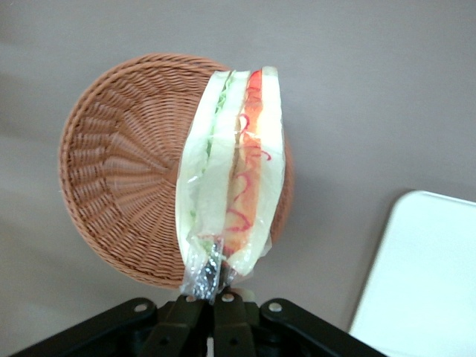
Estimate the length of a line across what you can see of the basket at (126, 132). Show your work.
True size ≈ 27.0 cm
Edge pixels: (109, 263), (156, 53)
Apparent size = √((156 - 109)² + (263 - 53)²) = 215 px
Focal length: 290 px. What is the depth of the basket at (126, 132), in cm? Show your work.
Distance from the camera = focal length · true size / apparent size = 290 · 27.0 / 215 = 36.4 cm
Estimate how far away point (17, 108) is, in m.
0.405
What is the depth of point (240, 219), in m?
0.132
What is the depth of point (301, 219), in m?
0.404
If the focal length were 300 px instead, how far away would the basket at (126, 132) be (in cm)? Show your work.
Distance from the camera = focal length · true size / apparent size = 300 · 27.0 / 215 = 37.7 cm
